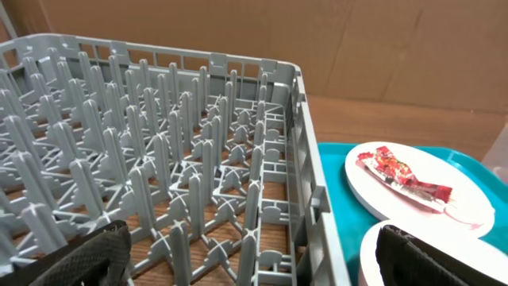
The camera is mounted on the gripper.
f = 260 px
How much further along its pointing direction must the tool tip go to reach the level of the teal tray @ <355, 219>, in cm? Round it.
About 18cm along the axis.

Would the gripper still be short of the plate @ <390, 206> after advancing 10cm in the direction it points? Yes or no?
yes

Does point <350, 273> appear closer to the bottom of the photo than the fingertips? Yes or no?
Yes.

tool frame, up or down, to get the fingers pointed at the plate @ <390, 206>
In the end effector's frame, pointing straight at the plate @ <390, 206> requires the gripper to move down.

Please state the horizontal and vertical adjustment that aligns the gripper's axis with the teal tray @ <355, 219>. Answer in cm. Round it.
The in-plane displacement from the gripper axis to the teal tray @ <355, 219> amounts to 13cm to the right and 15cm down.

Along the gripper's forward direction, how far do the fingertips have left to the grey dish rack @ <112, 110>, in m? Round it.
Approximately 0.30m.

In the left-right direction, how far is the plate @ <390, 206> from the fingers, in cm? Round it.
That's 18cm to the right.

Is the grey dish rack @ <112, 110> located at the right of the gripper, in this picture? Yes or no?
no

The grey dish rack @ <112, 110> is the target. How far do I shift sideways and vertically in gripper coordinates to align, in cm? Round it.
In the gripper's own frame, pointing the fingers straight at the grey dish rack @ <112, 110> calls for a shift of 22cm to the left and 5cm down.

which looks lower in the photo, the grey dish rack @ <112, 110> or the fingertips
In the photo, the fingertips appear lower than the grey dish rack @ <112, 110>.

